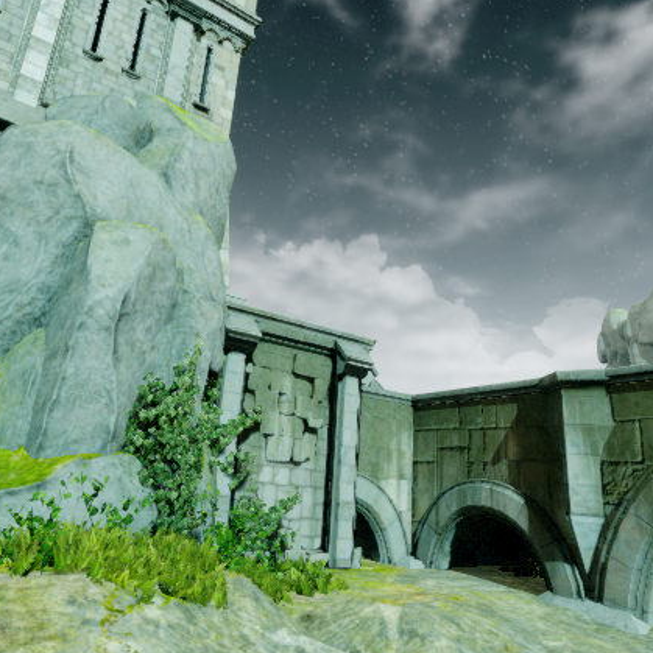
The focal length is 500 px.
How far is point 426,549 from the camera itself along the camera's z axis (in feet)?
45.6

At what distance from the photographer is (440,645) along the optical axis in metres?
6.27

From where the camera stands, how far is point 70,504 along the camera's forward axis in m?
7.21

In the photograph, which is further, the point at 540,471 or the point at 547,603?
the point at 540,471

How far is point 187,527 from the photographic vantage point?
8.50 metres

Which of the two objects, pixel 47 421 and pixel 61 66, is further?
pixel 61 66

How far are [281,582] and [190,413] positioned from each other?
4082 mm

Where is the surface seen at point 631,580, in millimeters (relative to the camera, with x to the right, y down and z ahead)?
(5848, 4892, 9778)

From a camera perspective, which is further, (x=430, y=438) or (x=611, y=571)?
(x=430, y=438)

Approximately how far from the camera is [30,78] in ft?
36.4

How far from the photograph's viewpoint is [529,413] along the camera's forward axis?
12479 millimetres

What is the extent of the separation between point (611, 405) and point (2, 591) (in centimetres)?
1120

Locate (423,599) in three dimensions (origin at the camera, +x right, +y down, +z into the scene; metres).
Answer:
(1.89, 5.40, 9.88)

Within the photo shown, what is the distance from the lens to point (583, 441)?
36.1 ft

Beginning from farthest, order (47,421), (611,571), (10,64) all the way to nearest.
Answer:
(10,64) → (611,571) → (47,421)

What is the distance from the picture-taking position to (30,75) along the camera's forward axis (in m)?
11.1

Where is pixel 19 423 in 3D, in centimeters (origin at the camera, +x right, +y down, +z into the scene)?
(-498, 157, 785)

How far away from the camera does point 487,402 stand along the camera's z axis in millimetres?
13547

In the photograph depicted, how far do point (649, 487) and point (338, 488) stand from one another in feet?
21.9

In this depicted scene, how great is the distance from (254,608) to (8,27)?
1327cm

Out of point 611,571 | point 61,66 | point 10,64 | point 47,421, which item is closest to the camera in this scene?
point 47,421

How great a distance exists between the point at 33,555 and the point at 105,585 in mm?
762

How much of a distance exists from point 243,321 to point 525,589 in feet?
30.1
